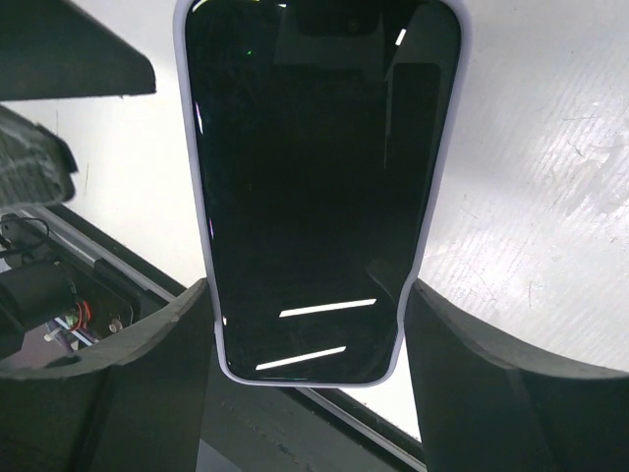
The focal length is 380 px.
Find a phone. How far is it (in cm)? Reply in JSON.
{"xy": [317, 102], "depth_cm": 10.2}
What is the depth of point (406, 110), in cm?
10.3
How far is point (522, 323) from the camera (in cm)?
22.4
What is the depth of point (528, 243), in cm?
20.9
